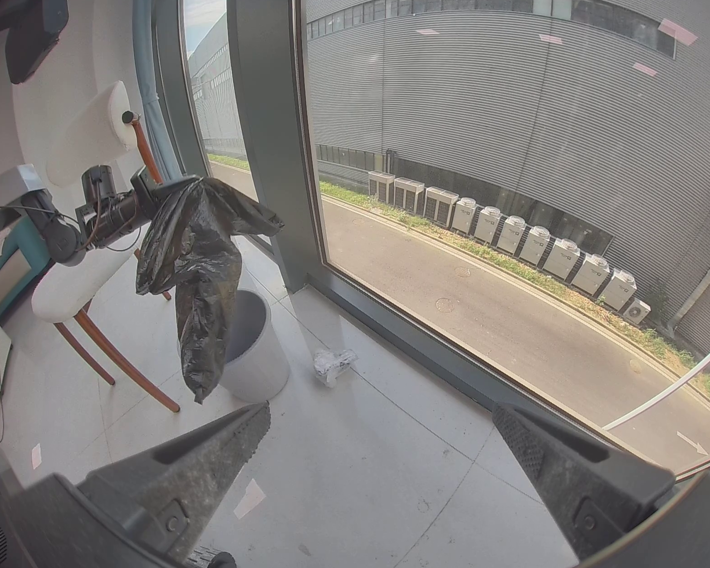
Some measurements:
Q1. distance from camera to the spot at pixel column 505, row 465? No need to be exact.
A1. About 40 centimeters from the camera.

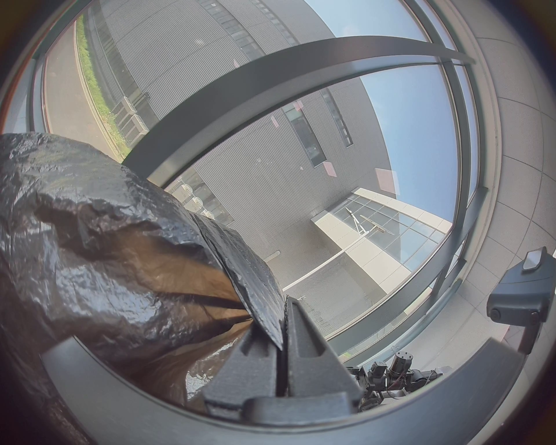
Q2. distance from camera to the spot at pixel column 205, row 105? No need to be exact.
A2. About 19 centimeters from the camera.

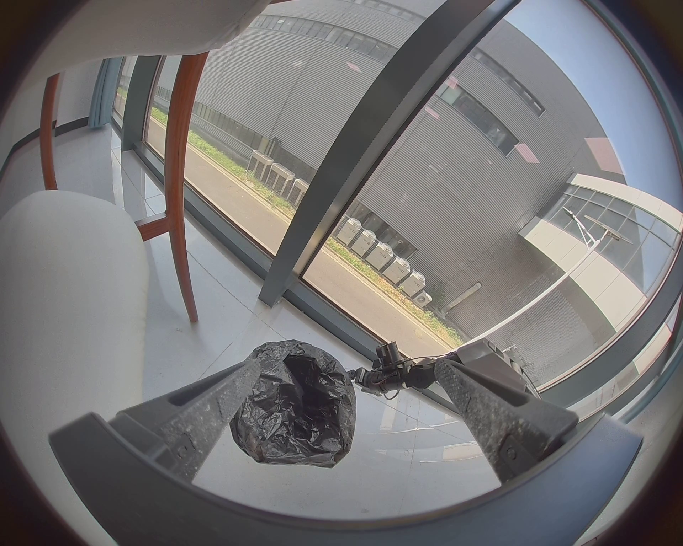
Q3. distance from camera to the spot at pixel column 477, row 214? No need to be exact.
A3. About 42 centimeters from the camera.

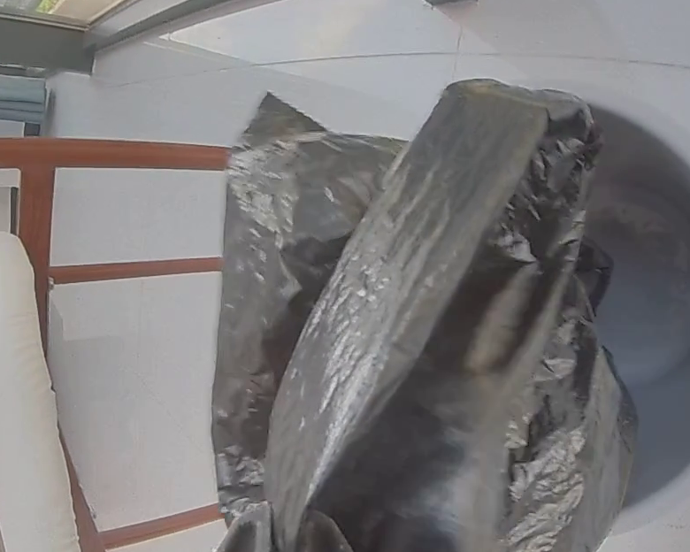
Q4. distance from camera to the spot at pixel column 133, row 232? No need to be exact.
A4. About 114 centimeters from the camera.

